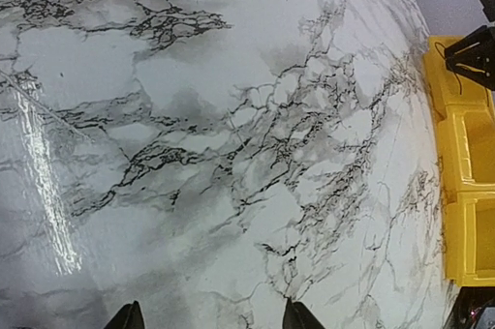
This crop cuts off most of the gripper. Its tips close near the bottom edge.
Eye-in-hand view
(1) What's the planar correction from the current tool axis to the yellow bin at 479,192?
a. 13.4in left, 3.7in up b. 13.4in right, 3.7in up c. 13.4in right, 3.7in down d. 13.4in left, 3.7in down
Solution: c.
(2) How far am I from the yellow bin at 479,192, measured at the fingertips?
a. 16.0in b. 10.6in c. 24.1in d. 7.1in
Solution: a.
